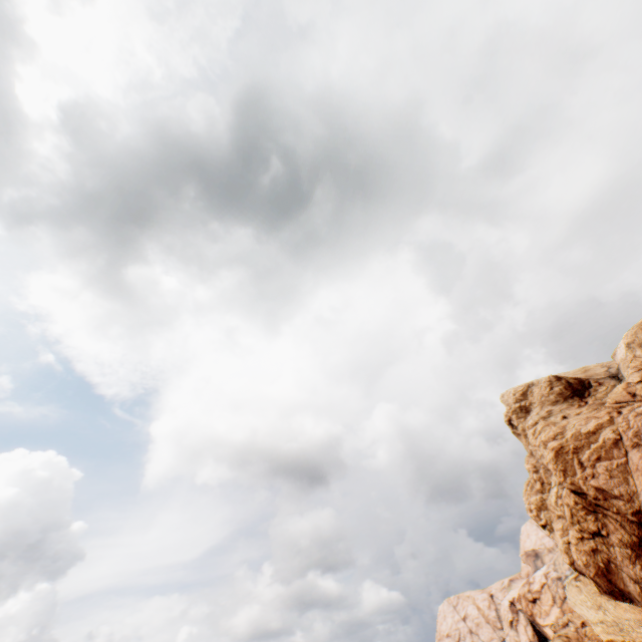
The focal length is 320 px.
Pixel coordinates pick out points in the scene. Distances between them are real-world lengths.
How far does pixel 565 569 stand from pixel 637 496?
84387 mm

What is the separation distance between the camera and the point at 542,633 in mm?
78375

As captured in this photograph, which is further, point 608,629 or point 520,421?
point 608,629

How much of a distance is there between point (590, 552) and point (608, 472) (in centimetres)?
649

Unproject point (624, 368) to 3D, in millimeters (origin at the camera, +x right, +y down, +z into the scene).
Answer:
(30545, 4796, 32312)

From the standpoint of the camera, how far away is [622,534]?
72.7 ft

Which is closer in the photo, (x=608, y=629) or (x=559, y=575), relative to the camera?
(x=608, y=629)

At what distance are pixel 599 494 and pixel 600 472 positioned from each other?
1.45 m

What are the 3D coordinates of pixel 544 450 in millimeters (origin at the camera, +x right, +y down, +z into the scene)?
(21229, 12356, 30531)

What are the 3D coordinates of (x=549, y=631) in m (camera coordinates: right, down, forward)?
(52.70, 71.69, 74.12)

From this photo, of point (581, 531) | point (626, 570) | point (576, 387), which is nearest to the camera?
point (626, 570)

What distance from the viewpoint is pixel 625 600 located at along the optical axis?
22641mm

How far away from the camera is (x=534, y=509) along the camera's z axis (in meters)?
30.2

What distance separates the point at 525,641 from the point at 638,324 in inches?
3714

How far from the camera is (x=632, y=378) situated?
95.9 feet

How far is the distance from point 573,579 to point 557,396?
57.7 m

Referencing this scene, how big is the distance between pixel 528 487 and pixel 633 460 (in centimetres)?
1220

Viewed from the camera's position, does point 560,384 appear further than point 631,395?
Yes

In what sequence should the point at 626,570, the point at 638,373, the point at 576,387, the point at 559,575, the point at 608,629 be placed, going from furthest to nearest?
1. the point at 559,575
2. the point at 608,629
3. the point at 576,387
4. the point at 638,373
5. the point at 626,570

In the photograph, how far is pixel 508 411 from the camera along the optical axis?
1567 inches

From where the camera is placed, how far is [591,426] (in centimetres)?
2502

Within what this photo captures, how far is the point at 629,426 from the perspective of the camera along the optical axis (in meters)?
23.2

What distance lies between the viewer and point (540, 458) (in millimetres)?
30984
